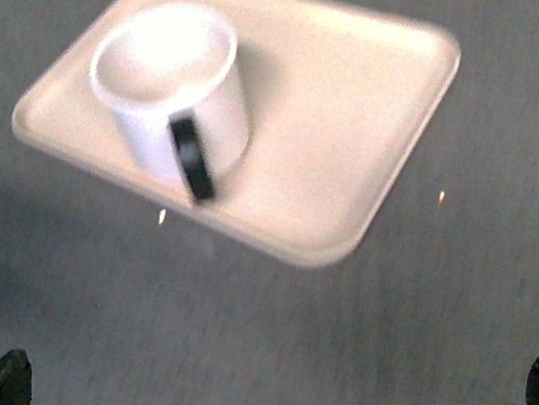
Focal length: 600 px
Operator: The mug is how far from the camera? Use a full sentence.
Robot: The mug sits 425 millimetres from the camera.
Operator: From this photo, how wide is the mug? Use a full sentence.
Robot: The width of the mug is 84 millimetres.
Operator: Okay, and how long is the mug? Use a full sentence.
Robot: The span of the mug along its longest direction is 119 millimetres.
